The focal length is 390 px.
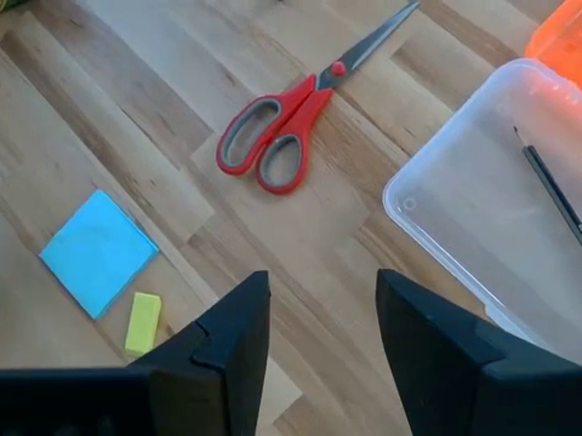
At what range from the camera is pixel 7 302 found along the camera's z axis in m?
0.332

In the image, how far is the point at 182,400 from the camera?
4.1cm

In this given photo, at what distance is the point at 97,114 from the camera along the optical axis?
0.343 meters

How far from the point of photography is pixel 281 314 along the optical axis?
290mm

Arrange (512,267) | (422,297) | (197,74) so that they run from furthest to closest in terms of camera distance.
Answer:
(197,74), (512,267), (422,297)

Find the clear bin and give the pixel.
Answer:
(502,206)

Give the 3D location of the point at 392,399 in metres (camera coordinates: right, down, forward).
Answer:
(0.070, 0.125, 0.269)

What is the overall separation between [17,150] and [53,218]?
77mm

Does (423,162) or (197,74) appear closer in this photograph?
(423,162)

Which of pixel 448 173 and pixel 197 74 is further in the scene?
pixel 197 74

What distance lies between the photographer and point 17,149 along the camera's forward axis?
0.352m

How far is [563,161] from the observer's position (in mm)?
269

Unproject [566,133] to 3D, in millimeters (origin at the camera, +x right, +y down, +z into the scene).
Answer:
(192, -59, 271)

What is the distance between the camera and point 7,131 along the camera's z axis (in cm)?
35.7

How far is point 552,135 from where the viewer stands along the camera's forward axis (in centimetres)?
27.3

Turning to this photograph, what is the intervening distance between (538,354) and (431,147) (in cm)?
24.3

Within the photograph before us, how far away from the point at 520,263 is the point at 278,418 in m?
0.201
